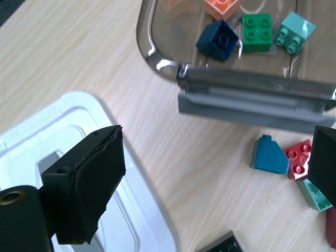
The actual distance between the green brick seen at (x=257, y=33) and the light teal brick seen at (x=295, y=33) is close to 0.04 m.
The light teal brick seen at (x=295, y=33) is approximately 0.03 m in width.
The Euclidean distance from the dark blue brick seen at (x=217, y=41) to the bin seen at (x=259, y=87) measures 0.14 m.
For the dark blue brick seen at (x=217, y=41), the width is 0.04 m.
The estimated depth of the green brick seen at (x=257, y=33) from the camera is 0.26 m.
